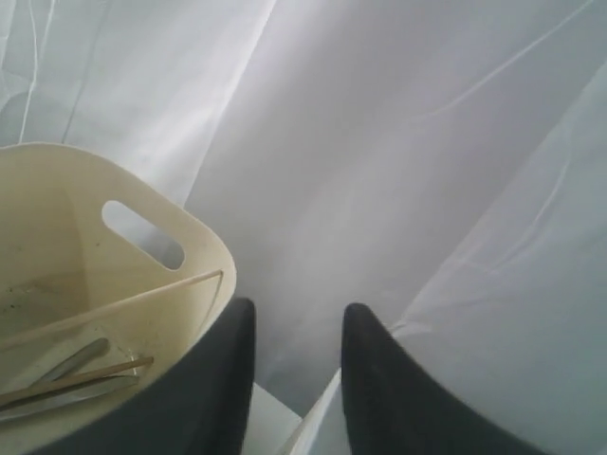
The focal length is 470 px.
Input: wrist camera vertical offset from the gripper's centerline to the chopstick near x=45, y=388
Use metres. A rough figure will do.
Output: Down 0.16 metres
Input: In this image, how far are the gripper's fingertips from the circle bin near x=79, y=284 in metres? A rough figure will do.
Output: ~0.33 metres
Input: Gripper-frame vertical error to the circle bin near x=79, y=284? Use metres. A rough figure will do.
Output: Down 0.12 metres
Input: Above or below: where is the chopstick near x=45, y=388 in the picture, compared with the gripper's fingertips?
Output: Below
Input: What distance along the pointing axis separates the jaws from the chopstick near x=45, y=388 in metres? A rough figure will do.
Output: ~0.17 metres
